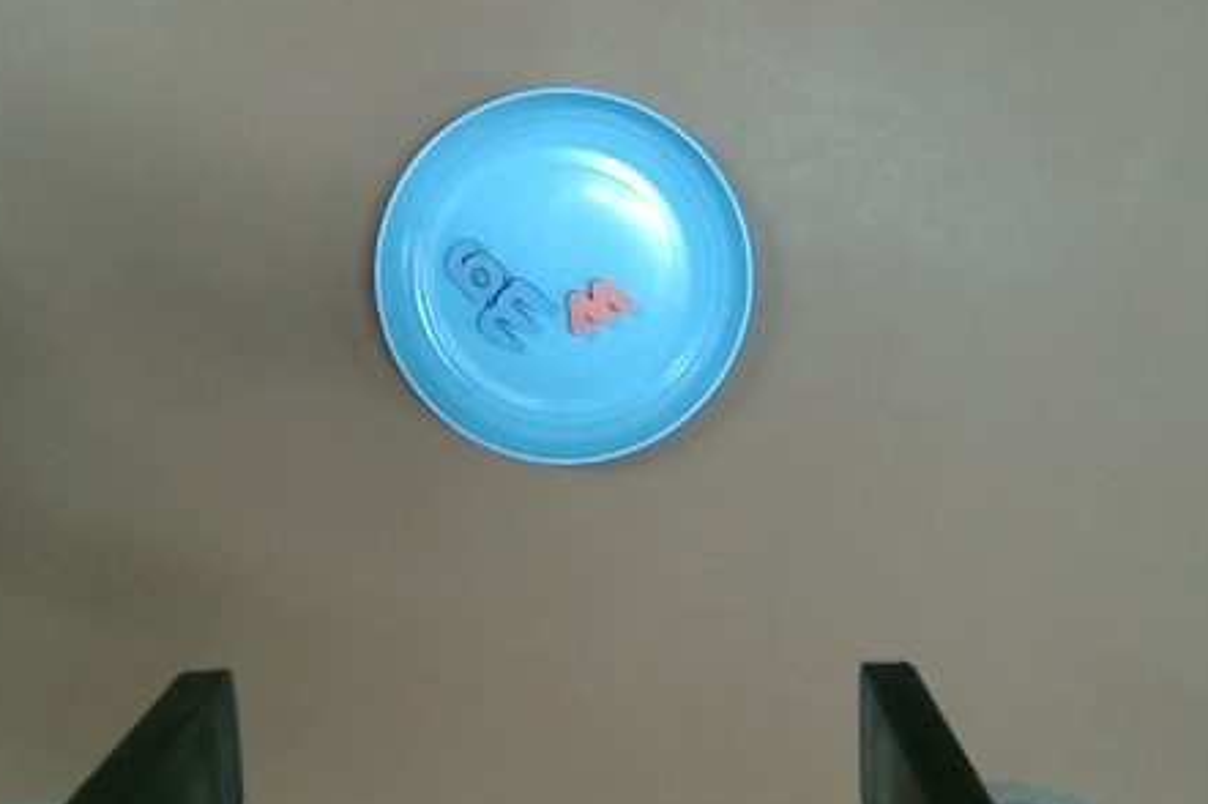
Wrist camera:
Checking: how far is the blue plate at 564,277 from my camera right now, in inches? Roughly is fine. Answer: 22 in
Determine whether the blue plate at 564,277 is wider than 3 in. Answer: yes
